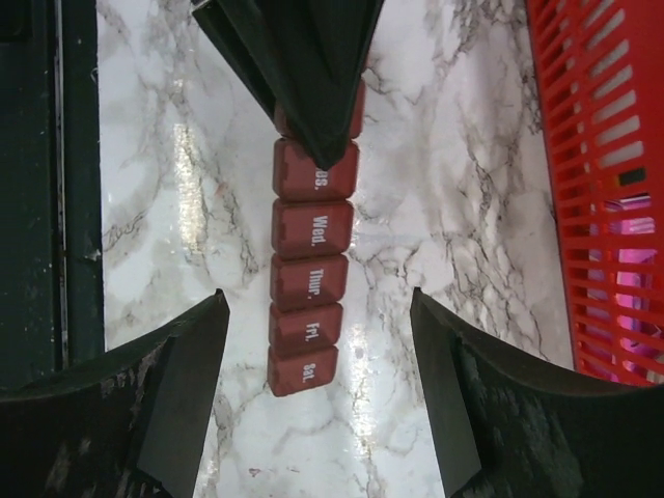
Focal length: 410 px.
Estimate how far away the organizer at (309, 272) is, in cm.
21.3
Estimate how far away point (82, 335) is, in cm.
31.2
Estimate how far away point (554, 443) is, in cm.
5.6
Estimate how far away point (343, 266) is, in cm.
21.5
